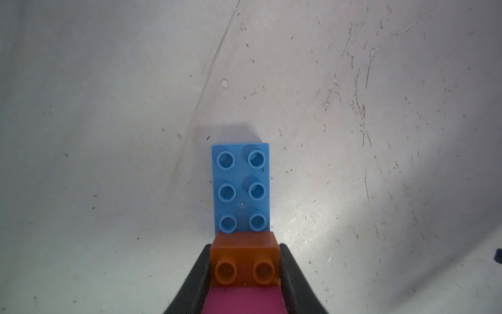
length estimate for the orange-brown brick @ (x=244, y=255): 3 cm
